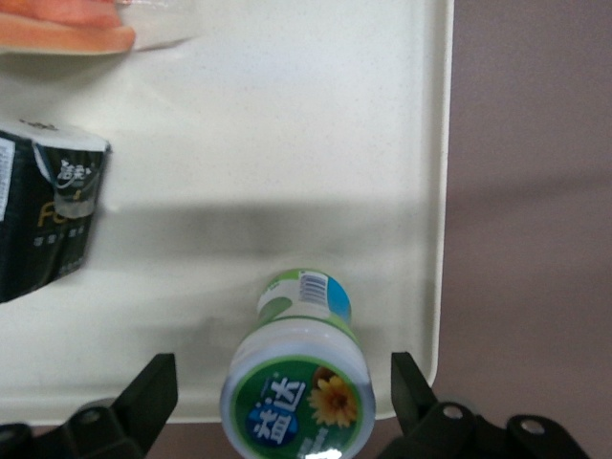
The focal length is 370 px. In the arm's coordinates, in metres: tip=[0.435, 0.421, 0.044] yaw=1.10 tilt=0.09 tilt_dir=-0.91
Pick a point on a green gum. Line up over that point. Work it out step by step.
Green gum: at (298, 392)
Spot straight below the gripper: (287, 356)
Gap right in the picture ≈ 0.007 m
Gap up in the picture ≈ 0.004 m
Picture right, in the arm's axes = (cos(yaw), sin(yaw)) = (cos(1.10), sin(1.10)) = (0.454, 0.891)
Picture up, in the arm's axes = (-sin(yaw), cos(yaw)) = (-0.891, 0.454)
Move = gap right * picture right + gap up * picture up = 0.007 * (0.454, 0.891) + 0.004 * (-0.891, 0.454) = (0.000, 0.008) m
Target = tip + move = (0.435, 0.421) + (0.000, 0.008) = (0.435, 0.429) m
Distance to move = sqrt(0.000^2 + 0.008^2) = 0.008 m
Lined up before the move (within 0.02 m)? 0.008 < 0.02, so yes
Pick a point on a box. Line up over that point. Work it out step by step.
Box: at (44, 221)
Spot straight below the gripper: (287, 356)
Gap right in the picture ≈ -0.101 m
Gap up in the picture ≈ 0.058 m
Picture right, in the arm's axes = (cos(yaw), sin(yaw)) = (cos(1.10), sin(1.10)) = (0.454, 0.891)
Picture up, in the arm's axes = (-sin(yaw), cos(yaw)) = (-0.891, 0.454)
Move = gap right * picture right + gap up * picture up = -0.101 * (0.454, 0.891) + 0.058 * (-0.891, 0.454) = (-0.098, -0.064) m
Target = tip + move = (0.435, 0.421) + (-0.098, -0.064) = (0.337, 0.357) m
Distance to move = sqrt((-0.098)^2 + (-0.064)^2) = 0.117 m
Lined up before the move (within 0.02 m)? 0.117 >= 0.02, so no
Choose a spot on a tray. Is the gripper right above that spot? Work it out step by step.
Tray: at (287, 143)
Spot straight below the gripper: (287, 356)
Gap right in the picture ≈ -0.002 m
Gap up in the picture ≈ 0.089 m
Picture right, in the arm's axes = (cos(yaw), sin(yaw)) = (cos(1.10), sin(1.10)) = (0.454, 0.891)
Picture up, in the arm's axes = (-sin(yaw), cos(yaw)) = (-0.891, 0.454)
Move = gap right * picture right + gap up * picture up = -0.002 * (0.454, 0.891) + 0.089 * (-0.891, 0.454) = (-0.080, 0.039) m
Target = tip + move = (0.435, 0.421) + (-0.080, 0.039) = (0.355, 0.460) m
Distance to move = sqrt((-0.080)^2 + 0.039^2) = 0.089 m
Lined up (within 0.02 m)? 0.089 >= 0.02, so no
